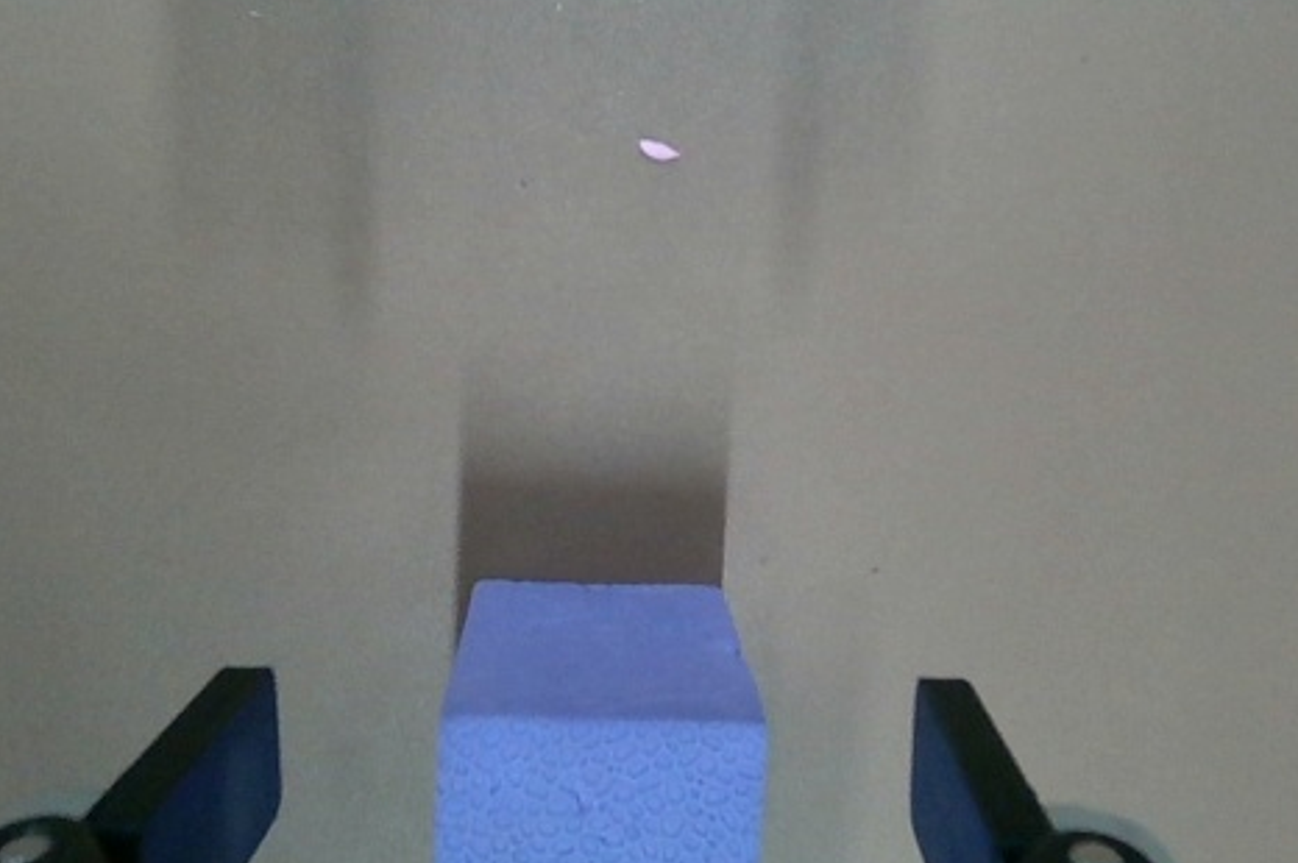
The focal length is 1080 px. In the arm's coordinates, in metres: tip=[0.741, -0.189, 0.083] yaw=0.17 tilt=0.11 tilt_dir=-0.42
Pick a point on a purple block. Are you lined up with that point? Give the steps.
Purple block: pixel (605, 736)
Spot straight below the gripper: (588, 536)
Gap right in the picture ≈ 0.001 m
Gap up in the picture ≈ -0.015 m
Picture right, in the arm's axes = (cos(yaw), sin(yaw)) = (cos(0.17), sin(0.17)) = (0.986, 0.169)
Picture up, in the arm's axes = (-sin(yaw), cos(yaw)) = (-0.169, 0.986)
Move = gap right × picture right + gap up × picture up = 0.001 × (0.986, 0.169) + (-0.015) × (-0.169, 0.986) = (0.004, -0.015) m
New position = tip + move = (0.741, -0.189) + (0.004, -0.015) = (0.745, -0.204) m
Distance to move = √(0.004² + (-0.015)²) = 0.016 m
Lined up (within 0.02 m)? 0.016 < 0.02, so yes
